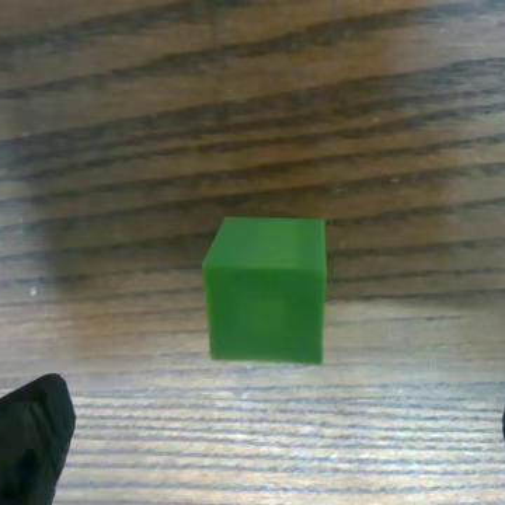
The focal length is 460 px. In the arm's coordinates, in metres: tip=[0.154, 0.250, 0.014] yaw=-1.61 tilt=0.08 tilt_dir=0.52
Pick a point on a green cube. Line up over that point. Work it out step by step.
Green cube: at (265, 289)
Where the gripper would land: (292, 379)
Offset right in the picture ≈ -0.006 m
Offset up in the picture ≈ 0.023 m
Picture right, in the arm's axes = (cos(yaw), sin(yaw)) = (cos(-1.61), sin(-1.61)) = (-0.039, -0.999)
Picture up, in the arm's axes = (-sin(yaw), cos(yaw)) = (0.999, -0.039)
Move = offset right * picture right + offset up * picture up = -0.006 * (-0.039, -0.999) + 0.023 * (0.999, -0.039) = (0.023, 0.005) m
New position = tip + move = (0.154, 0.250) + (0.023, 0.005) = (0.177, 0.255) m
Length of the move = sqrt(0.023^2 + 0.005^2) = 0.024 m
Lined up already (within 0.02 m)? 0.024 >= 0.02, so no
